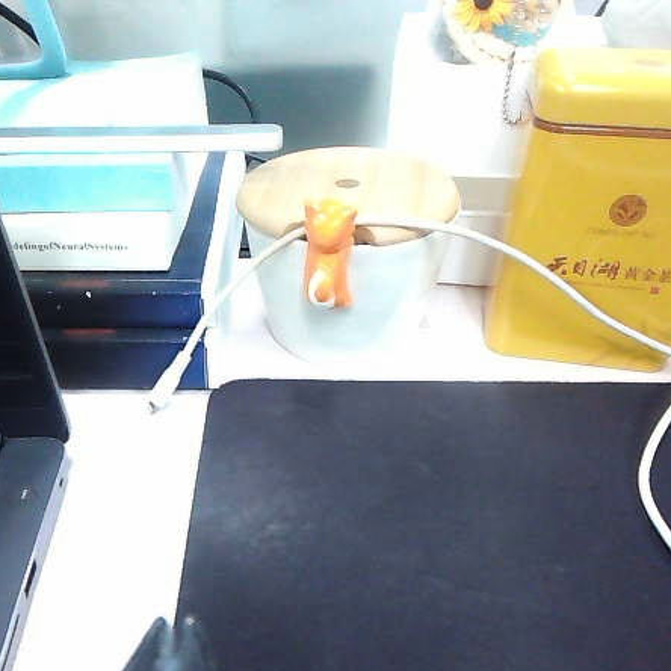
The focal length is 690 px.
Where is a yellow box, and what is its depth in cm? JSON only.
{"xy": [618, 189], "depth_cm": 29.2}
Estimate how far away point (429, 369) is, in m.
0.34
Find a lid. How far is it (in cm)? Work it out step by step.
Pixel: (383, 182)
Opposite edges: (238, 198), (450, 179)
Size in the image = √((450 − 238)² + (198 − 179)²) = 213 px
Real size ≈ 10.4 cm
Distance = focal length × real size / size in the image = 690 × 10.4 / 213 = 33.7 cm
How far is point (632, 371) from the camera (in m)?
0.34
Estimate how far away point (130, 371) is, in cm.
33.1
